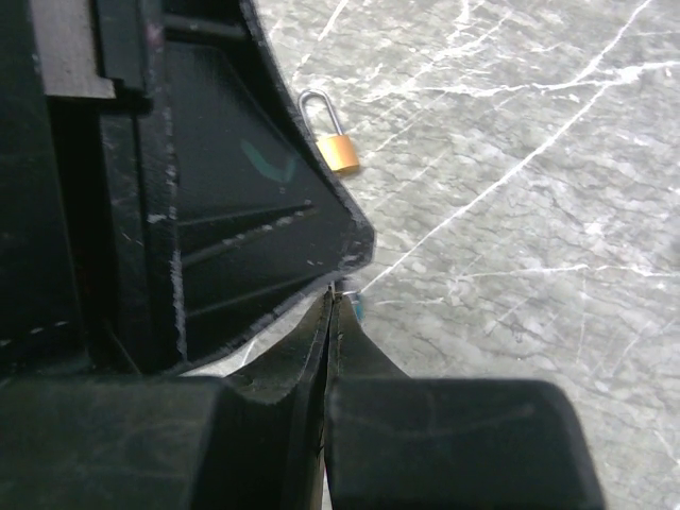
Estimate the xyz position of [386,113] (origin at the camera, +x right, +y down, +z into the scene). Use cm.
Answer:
(2.9, -10.6, 31.6)

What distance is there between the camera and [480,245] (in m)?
0.294

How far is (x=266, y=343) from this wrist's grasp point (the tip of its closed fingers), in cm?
13.9

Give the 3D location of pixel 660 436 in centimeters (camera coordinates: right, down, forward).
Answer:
(20.2, 11.8, 26.7)

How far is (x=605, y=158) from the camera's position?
1.026 feet

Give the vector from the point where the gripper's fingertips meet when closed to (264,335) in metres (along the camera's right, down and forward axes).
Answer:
(-0.050, 0.036, 0.125)

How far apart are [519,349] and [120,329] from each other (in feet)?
0.858

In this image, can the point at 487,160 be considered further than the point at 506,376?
Yes

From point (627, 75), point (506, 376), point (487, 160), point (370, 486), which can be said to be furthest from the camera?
point (627, 75)

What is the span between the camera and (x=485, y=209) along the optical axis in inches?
11.82

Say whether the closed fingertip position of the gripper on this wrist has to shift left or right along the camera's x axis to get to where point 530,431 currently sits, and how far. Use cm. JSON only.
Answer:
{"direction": "right", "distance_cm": 1.9}

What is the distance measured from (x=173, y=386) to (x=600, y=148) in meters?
0.361

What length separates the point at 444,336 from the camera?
0.278m

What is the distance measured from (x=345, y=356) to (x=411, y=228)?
0.702ft

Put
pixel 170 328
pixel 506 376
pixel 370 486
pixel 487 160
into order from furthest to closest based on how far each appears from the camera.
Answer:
pixel 487 160
pixel 506 376
pixel 170 328
pixel 370 486

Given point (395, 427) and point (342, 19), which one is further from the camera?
point (342, 19)

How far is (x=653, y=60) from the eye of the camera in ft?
1.100

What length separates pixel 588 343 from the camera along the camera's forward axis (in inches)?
11.01

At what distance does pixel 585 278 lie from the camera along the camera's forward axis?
0.290 meters

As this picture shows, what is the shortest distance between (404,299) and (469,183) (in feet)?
0.324

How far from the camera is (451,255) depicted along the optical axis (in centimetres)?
29.1

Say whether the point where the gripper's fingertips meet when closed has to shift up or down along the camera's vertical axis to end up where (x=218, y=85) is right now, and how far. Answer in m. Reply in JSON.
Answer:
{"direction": "up", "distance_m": 0.052}

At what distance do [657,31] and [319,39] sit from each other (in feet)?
0.915

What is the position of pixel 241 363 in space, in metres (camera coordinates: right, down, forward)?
(-0.069, 0.072, 0.270)

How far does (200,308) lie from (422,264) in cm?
21.4

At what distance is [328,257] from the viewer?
0.126 metres

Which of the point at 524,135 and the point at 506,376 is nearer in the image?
the point at 506,376
